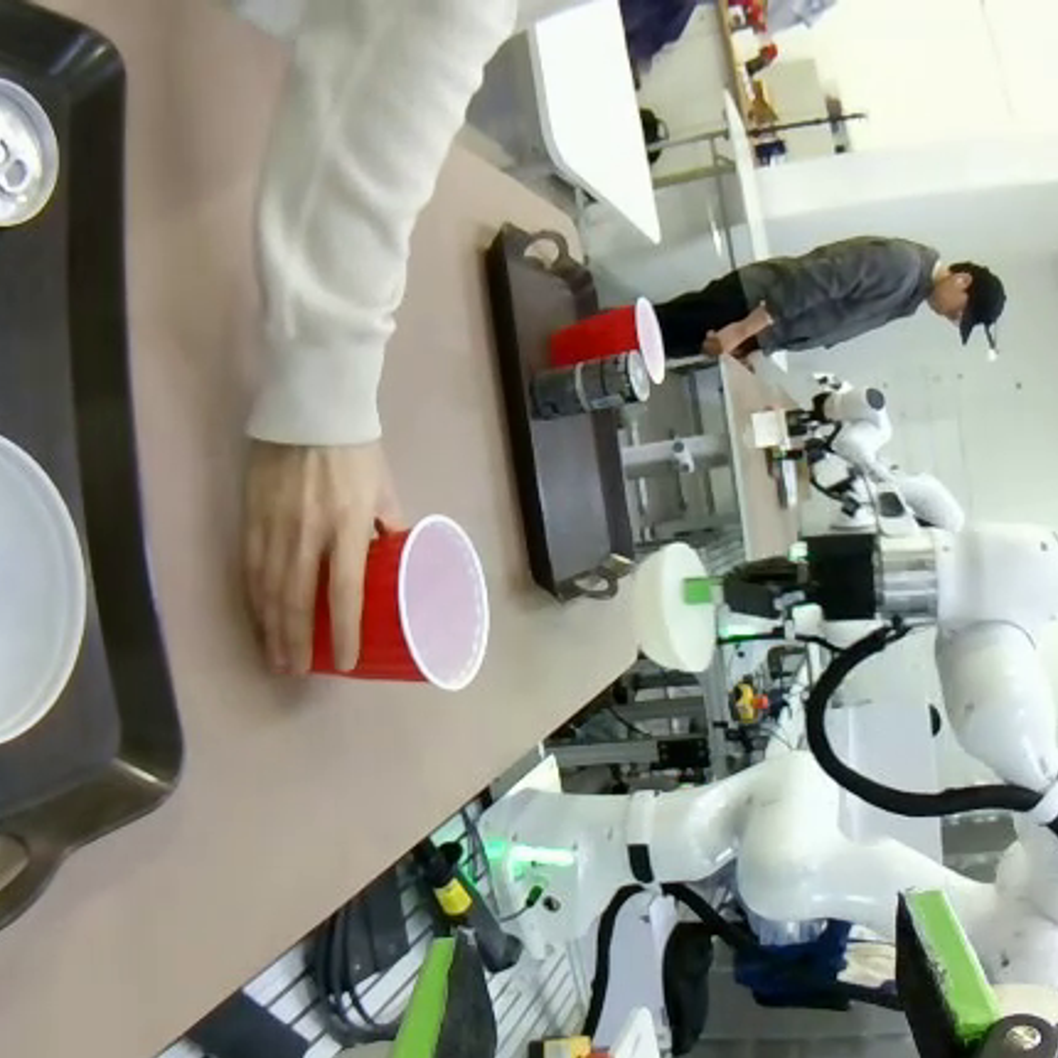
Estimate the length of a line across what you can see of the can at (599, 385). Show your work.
Physical span ≈ 12.3 cm
Edge pixels: (531, 400), (649, 374)
Span in pixels = sqrt((649 - 531)^2 + (400 - 374)^2) = 121 px
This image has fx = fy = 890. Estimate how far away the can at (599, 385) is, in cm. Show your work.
Distance = focal length * physical span / span in pixels = 890 * 12.3 / 121 = 90.5 cm
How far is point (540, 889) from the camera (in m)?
1.04
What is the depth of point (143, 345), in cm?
41.4
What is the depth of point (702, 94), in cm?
381.2
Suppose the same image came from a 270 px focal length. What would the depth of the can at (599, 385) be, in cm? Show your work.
Distance = focal length * physical span / span in pixels = 270 * 12.3 / 121 = 27.4 cm
